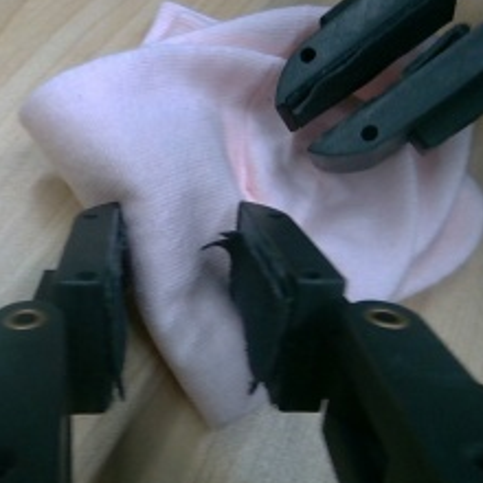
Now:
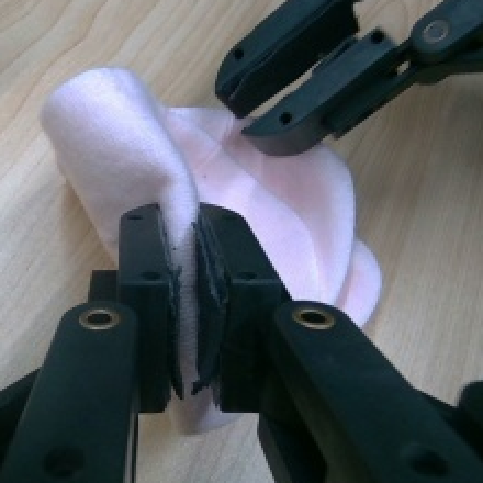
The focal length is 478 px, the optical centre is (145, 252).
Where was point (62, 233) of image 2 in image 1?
[39, 192]
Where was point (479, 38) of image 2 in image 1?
moved
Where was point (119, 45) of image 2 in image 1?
out of view
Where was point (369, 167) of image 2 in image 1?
hidden
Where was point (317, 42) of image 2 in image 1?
moved
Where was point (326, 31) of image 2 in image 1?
moved
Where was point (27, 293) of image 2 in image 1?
out of view
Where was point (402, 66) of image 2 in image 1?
moved
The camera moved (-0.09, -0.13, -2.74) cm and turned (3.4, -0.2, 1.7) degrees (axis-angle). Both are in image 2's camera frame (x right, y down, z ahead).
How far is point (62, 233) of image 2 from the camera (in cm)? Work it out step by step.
Match in image 1: (39, 192)
Lens distortion: small
With the camera's turn undone = (39, 192) rotated by (-3.4, 0.2, -1.7) degrees = (40, 224)
Disparity in x = 40 - 62 = -22 px
Pixels from centre = 40 - 145 = -105 px
Depth = (focal length * move right - pixels from centre * move ahead) / disparity = (478 * (-0.09) - (-105) * (-2.74)) / (-22) = (-43.02 - 287.7) / (-22) = -330.72 / (-22) = 15.0 cm
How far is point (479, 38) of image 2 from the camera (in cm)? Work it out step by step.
Match in image 1: it moved, so can't triangulate
Depth by eye ≈ 10.7 cm
